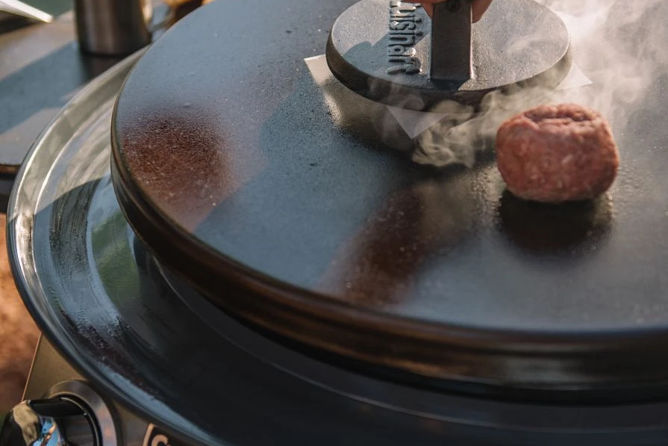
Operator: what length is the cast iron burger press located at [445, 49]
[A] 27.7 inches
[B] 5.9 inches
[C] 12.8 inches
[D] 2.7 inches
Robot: B
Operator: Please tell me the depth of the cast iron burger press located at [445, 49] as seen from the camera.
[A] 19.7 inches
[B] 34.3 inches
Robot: B
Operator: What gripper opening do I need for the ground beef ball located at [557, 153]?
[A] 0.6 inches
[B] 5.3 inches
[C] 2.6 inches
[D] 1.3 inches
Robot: C
